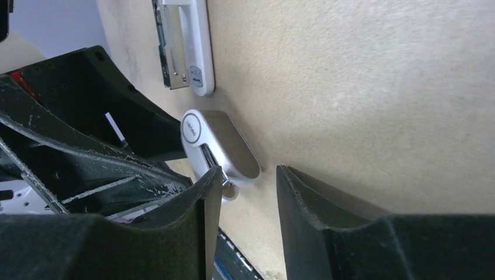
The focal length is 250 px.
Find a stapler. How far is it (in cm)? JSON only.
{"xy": [213, 143], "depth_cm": 16.0}
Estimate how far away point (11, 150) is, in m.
0.14
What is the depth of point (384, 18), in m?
0.08
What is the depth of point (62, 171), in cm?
15.8
